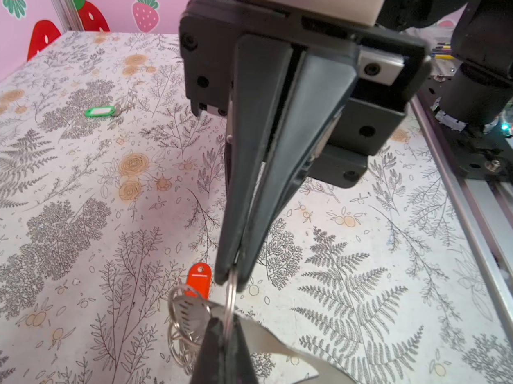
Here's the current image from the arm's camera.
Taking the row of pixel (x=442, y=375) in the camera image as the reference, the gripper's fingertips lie above it.
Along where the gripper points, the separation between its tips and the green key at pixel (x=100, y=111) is 0.369 m.
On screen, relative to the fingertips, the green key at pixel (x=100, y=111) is higher.
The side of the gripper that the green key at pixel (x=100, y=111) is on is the left.
